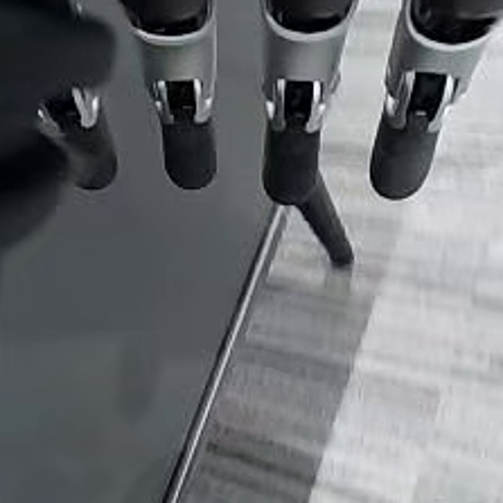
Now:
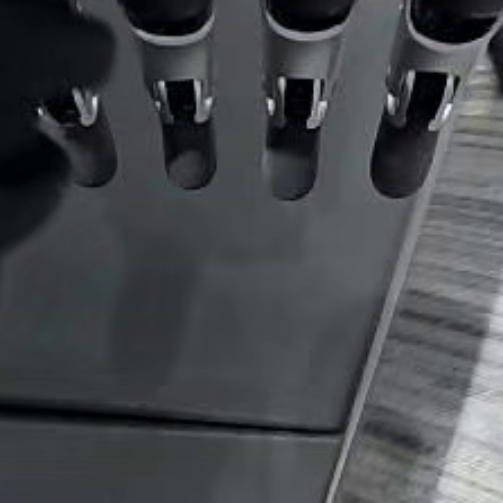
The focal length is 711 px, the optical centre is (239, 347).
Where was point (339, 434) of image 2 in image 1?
out of view
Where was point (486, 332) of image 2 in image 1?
[315, 481]
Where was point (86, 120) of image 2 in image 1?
on the gripper
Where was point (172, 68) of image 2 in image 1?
on the gripper
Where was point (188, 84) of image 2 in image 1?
on the gripper
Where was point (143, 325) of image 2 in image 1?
out of view
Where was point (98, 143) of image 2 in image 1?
on the gripper
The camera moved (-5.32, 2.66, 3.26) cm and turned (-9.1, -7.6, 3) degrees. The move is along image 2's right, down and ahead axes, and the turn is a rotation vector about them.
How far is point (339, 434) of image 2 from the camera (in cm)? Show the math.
In image 1: out of view, so can't triangulate
Estimated depth ≈ 40.3 cm
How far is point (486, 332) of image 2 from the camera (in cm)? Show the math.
In image 1: (315, 481)
Lens distortion: small
With the camera's turn undone = (315, 481) rotated by (9.1, 7.6, -3) degrees = (414, 362)
Shift in x = 414 - 486 = -72 px
Pixels from centre = 414 - 239 = 175 px
Depth = (focal length · move right - pixels from centre · move ahead) / shift = (711 · (-5.32) - 175 · 3.26) / (-72) = (-3782.52 - 570.5) / (-72) = -4353.02 / (-72) = 60.5 cm
